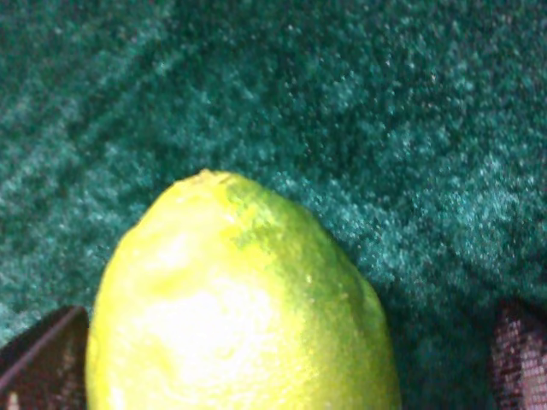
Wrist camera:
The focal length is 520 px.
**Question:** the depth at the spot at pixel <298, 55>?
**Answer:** 12.0 centimetres

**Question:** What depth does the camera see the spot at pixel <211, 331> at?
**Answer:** 8.3 centimetres

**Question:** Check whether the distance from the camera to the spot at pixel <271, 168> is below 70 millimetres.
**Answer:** no

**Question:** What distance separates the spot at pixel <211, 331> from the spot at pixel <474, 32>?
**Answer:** 8.9 centimetres

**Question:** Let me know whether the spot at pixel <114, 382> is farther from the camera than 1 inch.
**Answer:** yes

